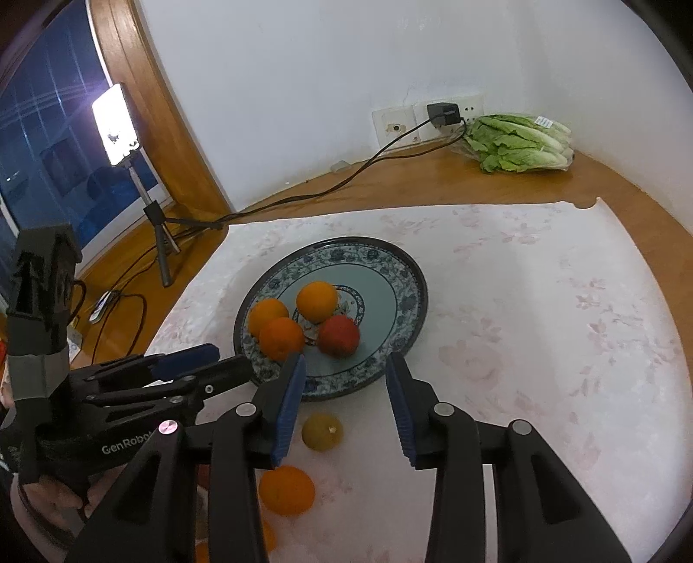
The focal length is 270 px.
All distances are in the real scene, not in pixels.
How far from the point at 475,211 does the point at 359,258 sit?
15.6 cm

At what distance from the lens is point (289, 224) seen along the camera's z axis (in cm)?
38.8

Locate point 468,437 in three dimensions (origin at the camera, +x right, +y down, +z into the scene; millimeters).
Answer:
(35, 42, 62)

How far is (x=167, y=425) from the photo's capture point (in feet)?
0.204

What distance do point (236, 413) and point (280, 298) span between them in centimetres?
19.9

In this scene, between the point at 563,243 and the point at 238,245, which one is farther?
the point at 238,245

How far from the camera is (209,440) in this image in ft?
0.213

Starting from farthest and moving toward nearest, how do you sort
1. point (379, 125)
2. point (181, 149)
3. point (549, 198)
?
point (379, 125), point (181, 149), point (549, 198)

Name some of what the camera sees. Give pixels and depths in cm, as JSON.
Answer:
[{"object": "loose yellowish round fruit", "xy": [323, 431], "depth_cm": 15.0}]

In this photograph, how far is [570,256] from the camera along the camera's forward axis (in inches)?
7.76

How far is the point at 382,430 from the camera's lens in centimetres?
16.0

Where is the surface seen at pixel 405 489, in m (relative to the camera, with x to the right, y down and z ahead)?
(0.035, 0.121, 0.128)

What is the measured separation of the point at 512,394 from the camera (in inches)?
5.73

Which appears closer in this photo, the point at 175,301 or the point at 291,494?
the point at 291,494

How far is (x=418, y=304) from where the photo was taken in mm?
202

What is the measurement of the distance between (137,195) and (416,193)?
634mm

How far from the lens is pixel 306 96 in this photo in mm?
388

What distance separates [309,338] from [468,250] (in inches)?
6.91
